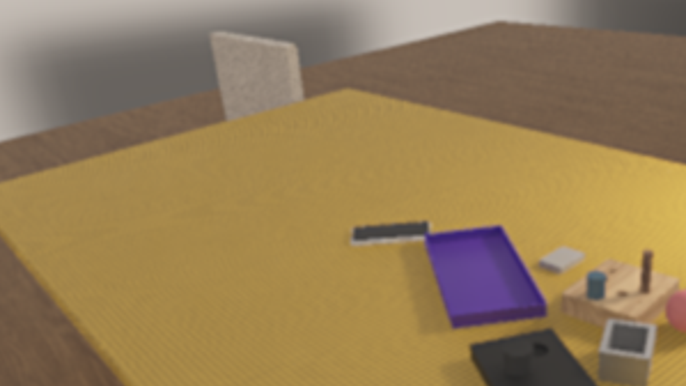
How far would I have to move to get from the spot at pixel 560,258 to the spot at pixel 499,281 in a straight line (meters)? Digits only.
0.113
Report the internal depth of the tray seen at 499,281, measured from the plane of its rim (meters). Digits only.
0.020
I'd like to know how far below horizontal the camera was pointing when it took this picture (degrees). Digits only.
21
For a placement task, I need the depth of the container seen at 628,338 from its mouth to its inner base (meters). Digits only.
0.036
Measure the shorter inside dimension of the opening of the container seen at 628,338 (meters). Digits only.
0.044
